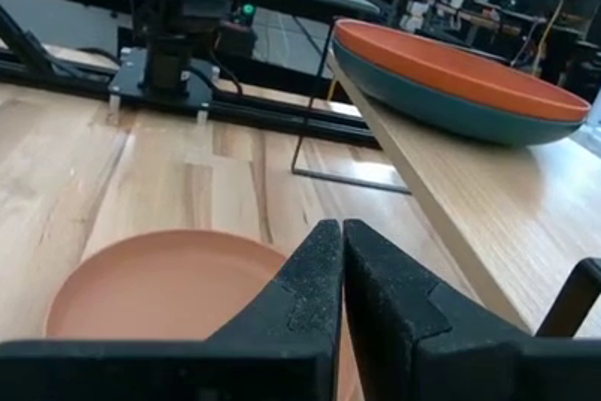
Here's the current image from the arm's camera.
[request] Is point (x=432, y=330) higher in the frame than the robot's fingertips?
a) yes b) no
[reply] b
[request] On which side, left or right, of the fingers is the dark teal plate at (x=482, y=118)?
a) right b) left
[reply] a
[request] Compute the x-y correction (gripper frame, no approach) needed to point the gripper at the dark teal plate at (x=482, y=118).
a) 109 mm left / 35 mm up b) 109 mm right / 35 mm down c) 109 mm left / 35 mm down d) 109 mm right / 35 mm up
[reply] b
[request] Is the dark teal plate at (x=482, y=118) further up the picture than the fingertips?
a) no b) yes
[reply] b
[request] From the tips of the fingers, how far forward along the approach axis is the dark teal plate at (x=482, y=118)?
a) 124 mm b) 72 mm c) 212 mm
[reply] c
